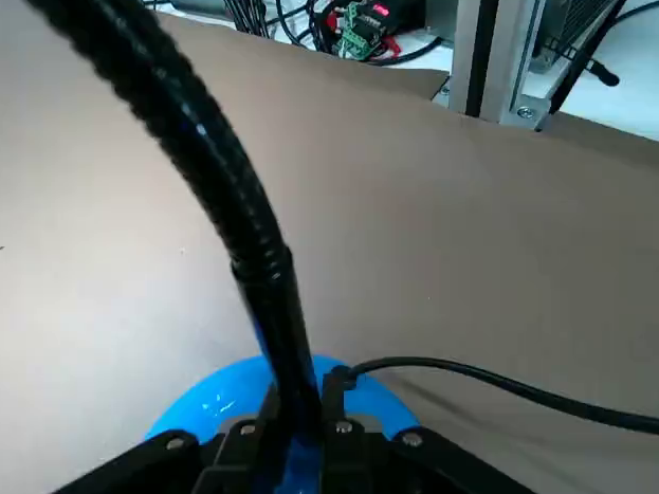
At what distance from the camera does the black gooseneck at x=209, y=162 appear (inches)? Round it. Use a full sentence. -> The range from the camera to the black gooseneck at x=209, y=162 is 2 inches.
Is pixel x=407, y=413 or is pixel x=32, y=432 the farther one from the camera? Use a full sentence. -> Measured from the camera, the farther of pixel x=407, y=413 and pixel x=32, y=432 is pixel x=32, y=432.
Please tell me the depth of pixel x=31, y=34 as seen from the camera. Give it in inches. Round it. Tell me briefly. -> The photo places pixel x=31, y=34 at a depth of 20 inches.
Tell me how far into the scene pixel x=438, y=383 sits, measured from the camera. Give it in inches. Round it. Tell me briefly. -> The camera depth at pixel x=438, y=383 is 8 inches.
